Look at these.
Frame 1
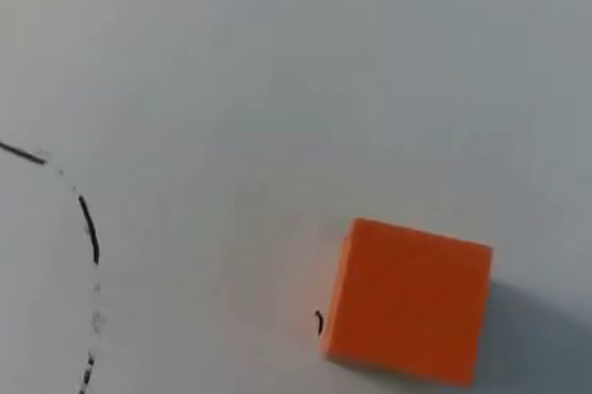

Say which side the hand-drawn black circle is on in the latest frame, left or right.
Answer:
Left.
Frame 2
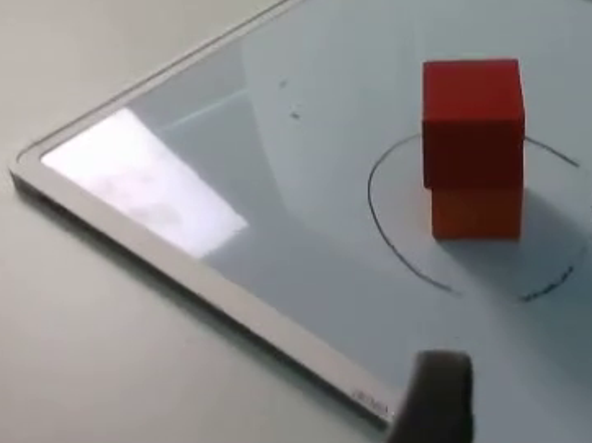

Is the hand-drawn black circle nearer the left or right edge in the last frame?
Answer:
Right.
